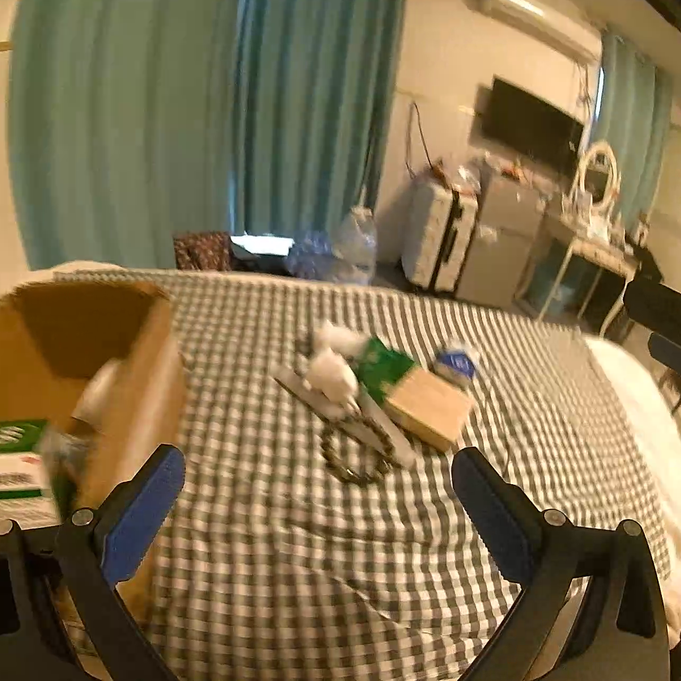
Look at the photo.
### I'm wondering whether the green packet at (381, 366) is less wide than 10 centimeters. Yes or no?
Yes.

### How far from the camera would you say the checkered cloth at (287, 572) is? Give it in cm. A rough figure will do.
Estimated at 23 centimeters.

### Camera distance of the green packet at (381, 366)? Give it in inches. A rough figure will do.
The green packet at (381, 366) sits about 14 inches away.

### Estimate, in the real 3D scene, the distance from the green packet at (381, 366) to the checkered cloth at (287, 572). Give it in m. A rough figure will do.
I get 0.23 meters.

